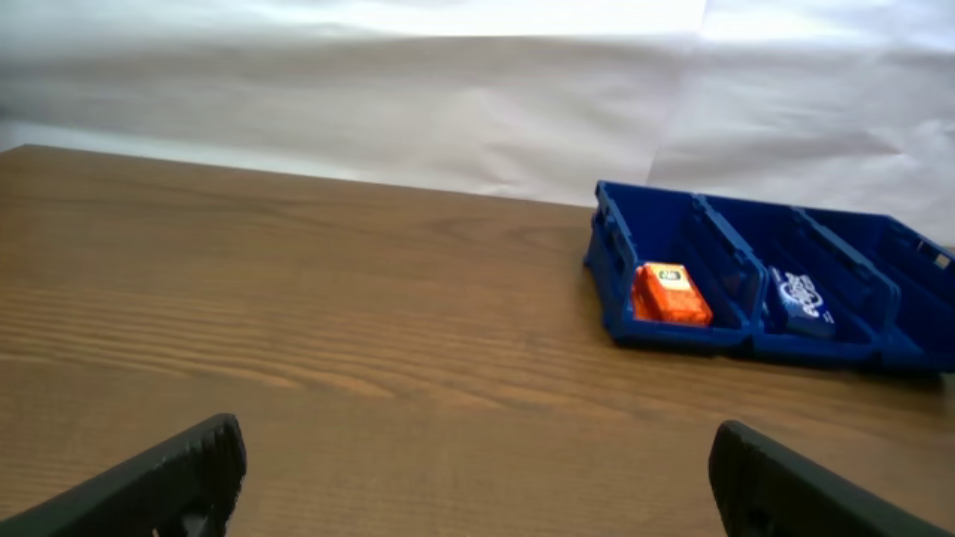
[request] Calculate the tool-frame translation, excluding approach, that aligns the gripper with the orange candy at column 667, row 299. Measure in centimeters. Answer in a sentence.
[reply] The in-plane displacement from the gripper axis to the orange candy at column 667, row 299 amounts to 13.8 centimeters to the right and 11.3 centimeters down.
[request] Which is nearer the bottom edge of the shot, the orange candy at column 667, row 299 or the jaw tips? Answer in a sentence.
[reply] The jaw tips are nearer the bottom of the shot than the orange candy at column 667, row 299.
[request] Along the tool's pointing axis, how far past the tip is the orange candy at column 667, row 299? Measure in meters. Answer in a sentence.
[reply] Along the tool axis, the orange candy at column 667, row 299 sits beyond the tool tip by 0.262 meters.
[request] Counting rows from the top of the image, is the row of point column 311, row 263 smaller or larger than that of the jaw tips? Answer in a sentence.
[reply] The row number is smaller for point column 311, row 263.
